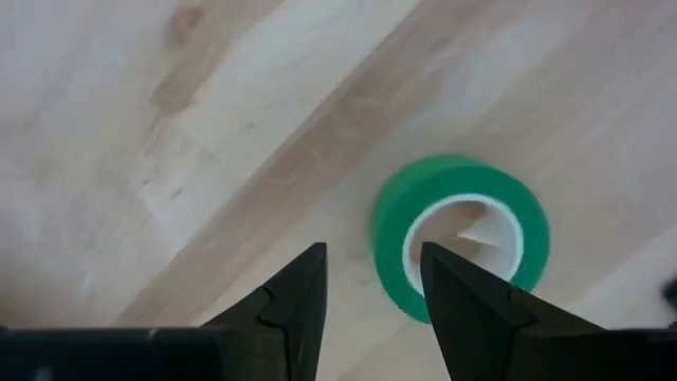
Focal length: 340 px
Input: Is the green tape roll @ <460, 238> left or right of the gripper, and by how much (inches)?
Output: 1.5 right
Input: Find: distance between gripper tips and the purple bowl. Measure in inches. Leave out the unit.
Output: not in view
